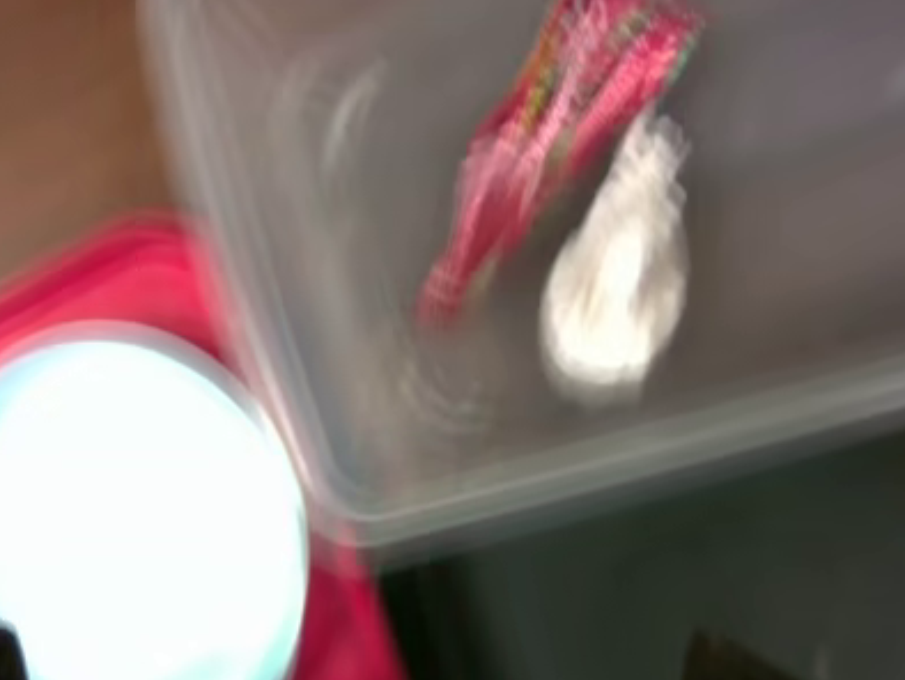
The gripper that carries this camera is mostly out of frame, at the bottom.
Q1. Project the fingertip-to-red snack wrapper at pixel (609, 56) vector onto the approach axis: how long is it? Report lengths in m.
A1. 0.218 meters

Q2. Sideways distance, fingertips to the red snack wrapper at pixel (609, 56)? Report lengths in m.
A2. Right by 0.091 meters

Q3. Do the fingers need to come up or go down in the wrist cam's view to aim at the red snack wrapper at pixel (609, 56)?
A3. Up

